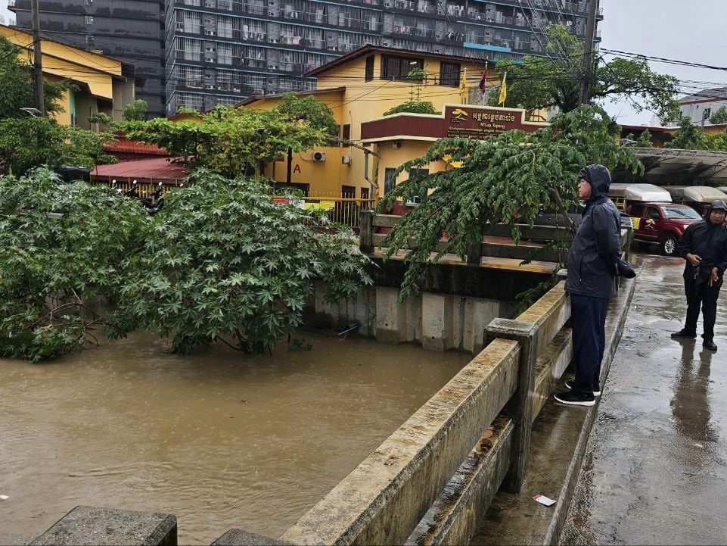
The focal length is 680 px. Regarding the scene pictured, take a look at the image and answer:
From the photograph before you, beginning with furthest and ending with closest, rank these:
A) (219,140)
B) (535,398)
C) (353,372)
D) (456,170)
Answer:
(219,140) → (353,372) → (456,170) → (535,398)

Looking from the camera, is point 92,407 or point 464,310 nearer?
point 92,407

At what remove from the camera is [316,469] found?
7.42 metres

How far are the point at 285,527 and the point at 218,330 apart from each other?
402 cm

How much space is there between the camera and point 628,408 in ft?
18.3

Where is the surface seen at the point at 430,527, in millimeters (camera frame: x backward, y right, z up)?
(-2679, 264, -996)

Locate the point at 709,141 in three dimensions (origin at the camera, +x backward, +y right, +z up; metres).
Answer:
(-35.41, 18.07, 6.87)

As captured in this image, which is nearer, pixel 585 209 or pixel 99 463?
pixel 585 209

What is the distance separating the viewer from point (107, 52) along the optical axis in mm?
77192

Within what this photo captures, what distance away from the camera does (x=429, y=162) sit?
839 cm

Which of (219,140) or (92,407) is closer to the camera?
(92,407)

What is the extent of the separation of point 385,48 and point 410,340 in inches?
875

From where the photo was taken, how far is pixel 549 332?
15.6 feet

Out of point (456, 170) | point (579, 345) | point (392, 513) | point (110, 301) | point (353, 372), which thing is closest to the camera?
point (392, 513)

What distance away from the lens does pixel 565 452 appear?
13.7 feet

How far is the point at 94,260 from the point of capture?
38.5 feet

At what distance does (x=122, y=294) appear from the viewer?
10526mm

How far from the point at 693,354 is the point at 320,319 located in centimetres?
676

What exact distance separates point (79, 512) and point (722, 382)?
623 centimetres

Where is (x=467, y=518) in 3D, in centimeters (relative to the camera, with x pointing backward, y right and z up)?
(-295, 45, -106)

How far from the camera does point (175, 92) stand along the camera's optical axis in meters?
72.5

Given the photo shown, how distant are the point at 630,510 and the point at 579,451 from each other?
435mm

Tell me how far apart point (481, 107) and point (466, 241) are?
56.5 ft
